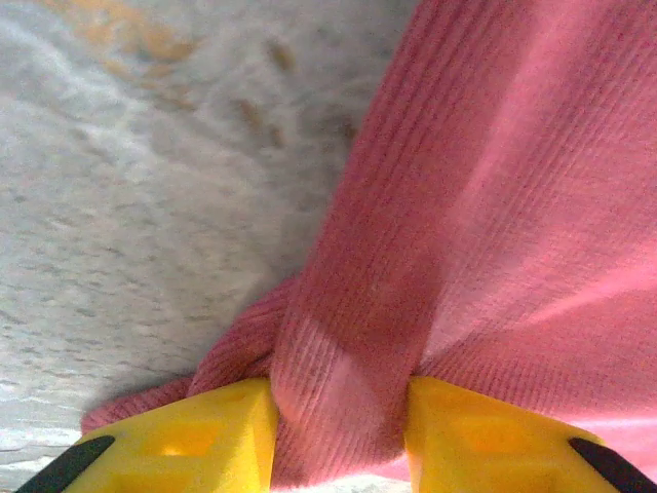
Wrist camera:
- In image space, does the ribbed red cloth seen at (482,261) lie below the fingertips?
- no
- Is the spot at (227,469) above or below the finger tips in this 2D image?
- below
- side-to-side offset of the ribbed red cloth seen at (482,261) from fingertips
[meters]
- 0.027 m to the right
